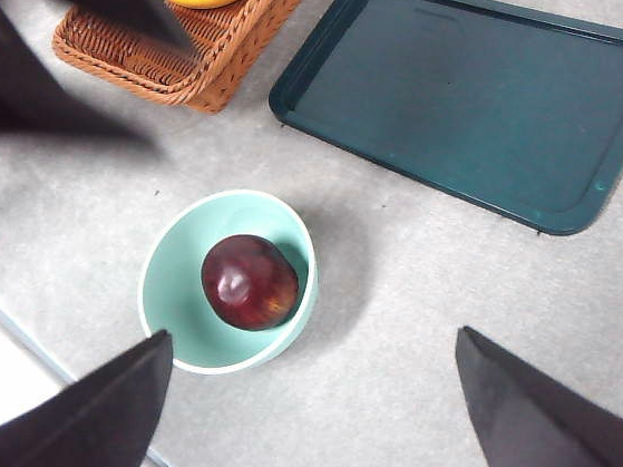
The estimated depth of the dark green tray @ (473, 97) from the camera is 37.1 centimeters.
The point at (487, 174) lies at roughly 34.4 centimeters from the camera.
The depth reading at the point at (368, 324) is 33.2 centimeters.
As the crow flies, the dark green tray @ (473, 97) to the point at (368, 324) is 18.5 centimeters.
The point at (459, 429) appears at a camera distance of 29.3 centimeters.
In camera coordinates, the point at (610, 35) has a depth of 35.5 centimeters.
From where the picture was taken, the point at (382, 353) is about 32.2 centimeters away.
